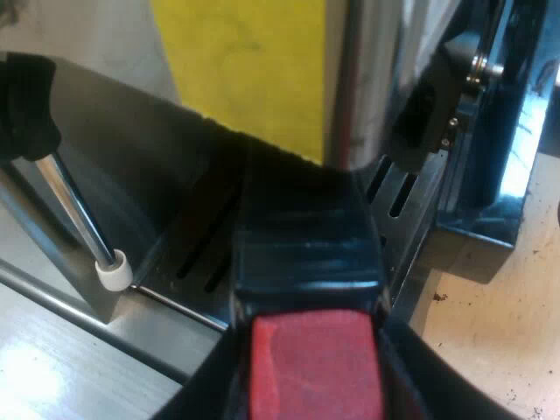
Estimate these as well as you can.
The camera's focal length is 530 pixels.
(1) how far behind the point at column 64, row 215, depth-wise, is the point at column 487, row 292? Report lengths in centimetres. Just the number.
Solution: 11.4
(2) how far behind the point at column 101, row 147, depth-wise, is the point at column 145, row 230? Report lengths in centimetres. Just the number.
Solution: 5.1
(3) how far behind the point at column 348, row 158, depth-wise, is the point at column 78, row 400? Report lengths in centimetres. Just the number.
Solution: 17.3
